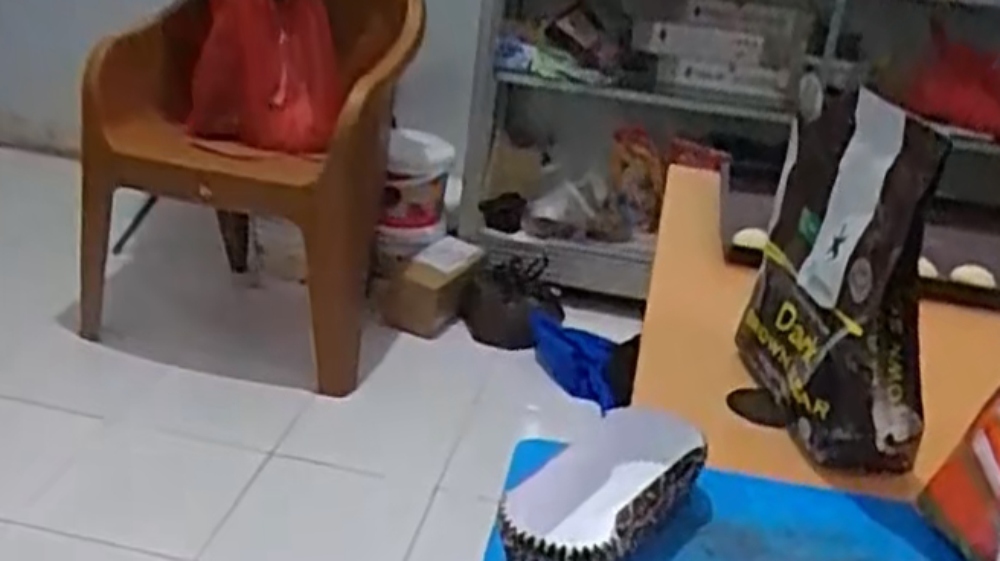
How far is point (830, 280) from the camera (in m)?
0.628
